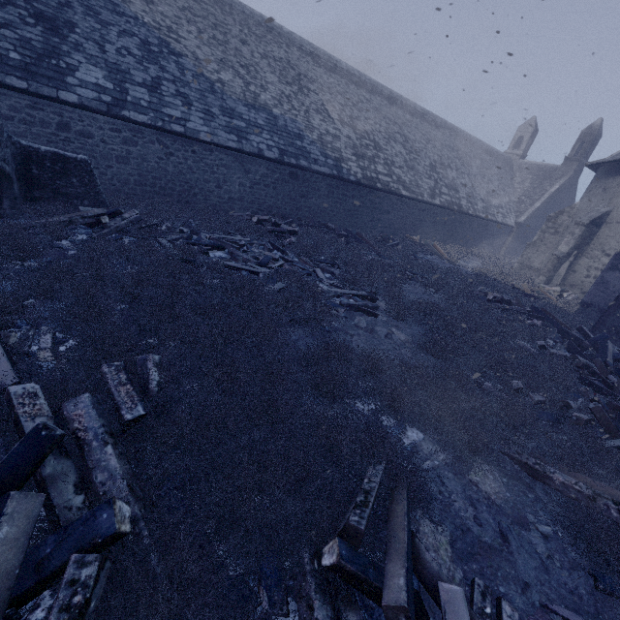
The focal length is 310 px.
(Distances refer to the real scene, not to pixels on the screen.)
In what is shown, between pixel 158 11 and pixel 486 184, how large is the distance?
25.7 meters

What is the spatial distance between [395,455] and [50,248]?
7.32 meters

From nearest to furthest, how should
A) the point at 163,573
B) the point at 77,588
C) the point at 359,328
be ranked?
the point at 77,588 < the point at 163,573 < the point at 359,328

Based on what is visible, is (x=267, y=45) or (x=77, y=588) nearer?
(x=77, y=588)

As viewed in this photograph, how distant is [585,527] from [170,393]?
5.01m

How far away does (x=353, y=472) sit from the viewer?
3.64 m

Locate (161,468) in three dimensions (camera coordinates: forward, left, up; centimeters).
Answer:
(289, 139, -148)

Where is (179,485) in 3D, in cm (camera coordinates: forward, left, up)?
(276, 116, -157)

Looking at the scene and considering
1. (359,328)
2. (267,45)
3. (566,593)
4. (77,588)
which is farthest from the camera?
(267,45)

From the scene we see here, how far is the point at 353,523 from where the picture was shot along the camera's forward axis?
2586 millimetres

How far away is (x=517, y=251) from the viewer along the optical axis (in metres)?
30.1

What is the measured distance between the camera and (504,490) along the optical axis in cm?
400

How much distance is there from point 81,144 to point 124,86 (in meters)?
2.47

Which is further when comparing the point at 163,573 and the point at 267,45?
the point at 267,45

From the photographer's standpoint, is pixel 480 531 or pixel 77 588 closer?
pixel 77 588

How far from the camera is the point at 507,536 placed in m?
3.41

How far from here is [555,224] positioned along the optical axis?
63.5ft

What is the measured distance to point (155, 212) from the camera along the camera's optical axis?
10.4m

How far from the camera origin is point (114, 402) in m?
3.23

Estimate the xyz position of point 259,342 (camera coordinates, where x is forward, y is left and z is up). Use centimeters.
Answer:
(514, 84, -54)

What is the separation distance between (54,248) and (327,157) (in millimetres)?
12657

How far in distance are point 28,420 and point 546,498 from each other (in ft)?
19.6

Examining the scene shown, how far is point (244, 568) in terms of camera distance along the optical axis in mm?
2338
